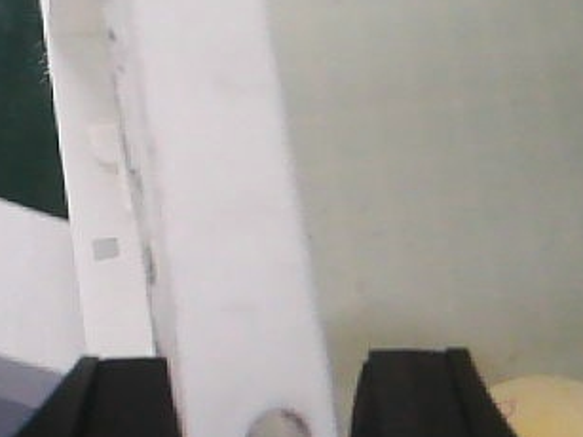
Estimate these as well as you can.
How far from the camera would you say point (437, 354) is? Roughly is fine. 0.11 metres.
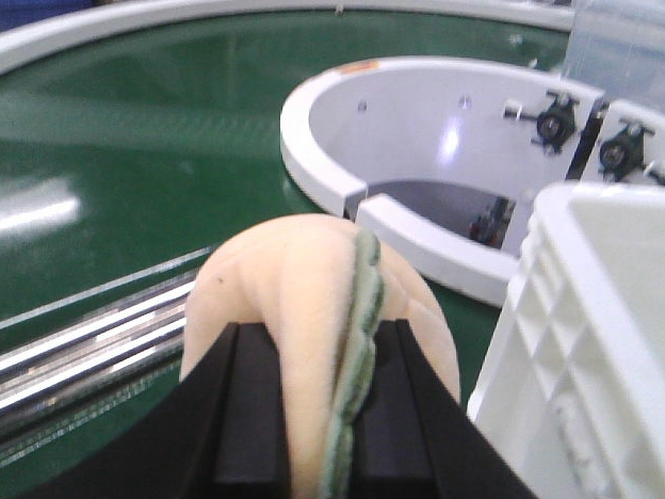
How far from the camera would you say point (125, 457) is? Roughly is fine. 0.07 metres.
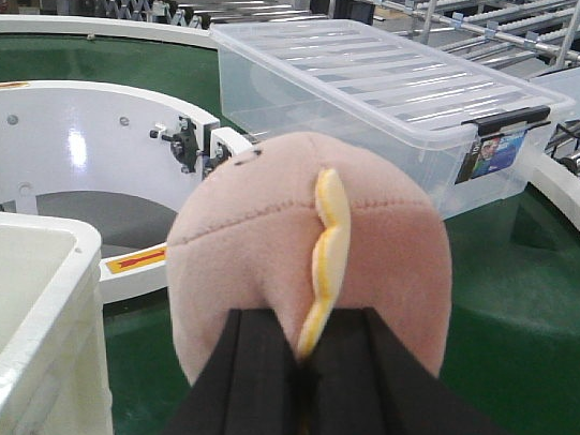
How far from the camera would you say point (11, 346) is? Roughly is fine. 0.24 metres.
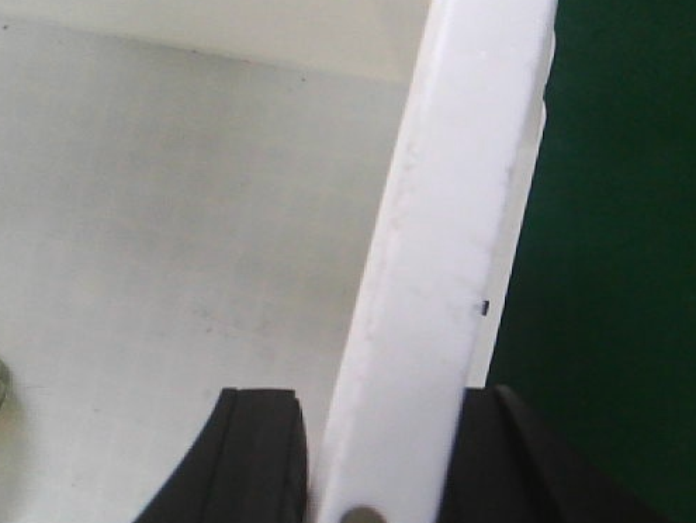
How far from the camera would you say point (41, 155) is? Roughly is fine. 0.36 metres.
